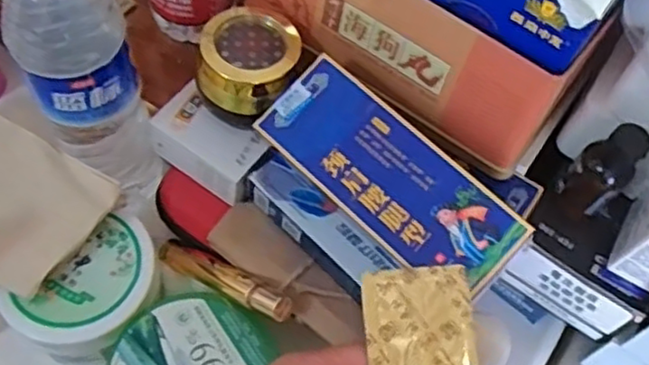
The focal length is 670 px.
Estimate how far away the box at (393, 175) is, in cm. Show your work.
Endpoints: (284, 90), (497, 271)
True span ≈ 15.4 cm
Apparent span = sqrt((497 - 284)^2 + (271 - 90)^2) = 280 px
Distance = focal length * true span / apparent span = 670 * 15.4 / 280 = 36.9 cm
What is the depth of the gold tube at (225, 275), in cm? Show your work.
Endpoints: (161, 246), (291, 313)
True span ≈ 9.3 cm
Apparent span = sqrt((291 - 161)^2 + (313 - 246)^2) = 146 px
Distance = focal length * true span / apparent span = 670 * 9.3 / 146 = 42.7 cm
